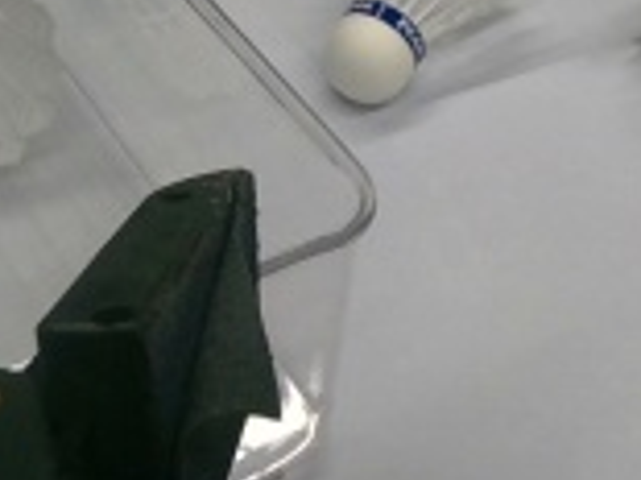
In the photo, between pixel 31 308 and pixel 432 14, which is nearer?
pixel 31 308

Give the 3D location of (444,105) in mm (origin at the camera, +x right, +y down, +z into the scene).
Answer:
(38, -40, 271)

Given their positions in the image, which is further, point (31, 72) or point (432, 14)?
point (432, 14)

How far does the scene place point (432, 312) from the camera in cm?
22.0

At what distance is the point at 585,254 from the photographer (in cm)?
23.7

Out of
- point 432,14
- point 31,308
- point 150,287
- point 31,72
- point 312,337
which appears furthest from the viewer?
point 432,14

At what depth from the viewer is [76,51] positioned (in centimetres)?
27.2

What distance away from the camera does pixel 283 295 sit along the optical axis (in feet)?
0.443

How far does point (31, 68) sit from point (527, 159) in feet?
0.440

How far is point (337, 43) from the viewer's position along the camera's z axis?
0.257 metres

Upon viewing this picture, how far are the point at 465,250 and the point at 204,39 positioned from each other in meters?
0.096

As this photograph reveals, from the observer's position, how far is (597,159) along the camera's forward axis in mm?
262

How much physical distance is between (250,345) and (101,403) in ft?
0.071

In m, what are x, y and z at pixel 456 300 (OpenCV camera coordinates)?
(0.035, 0.015, 0.223)

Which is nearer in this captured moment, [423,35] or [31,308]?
[31,308]

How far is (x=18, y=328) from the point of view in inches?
8.19

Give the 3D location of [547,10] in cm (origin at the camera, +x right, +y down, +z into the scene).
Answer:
(7.9, -7.9, 30.8)

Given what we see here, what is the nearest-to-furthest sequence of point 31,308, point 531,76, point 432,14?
point 31,308 < point 432,14 < point 531,76

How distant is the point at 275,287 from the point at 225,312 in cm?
3.4

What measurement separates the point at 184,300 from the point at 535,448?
0.430 ft

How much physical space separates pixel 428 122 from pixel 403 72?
18mm

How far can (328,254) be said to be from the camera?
0.431ft

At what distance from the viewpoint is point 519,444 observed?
197 mm
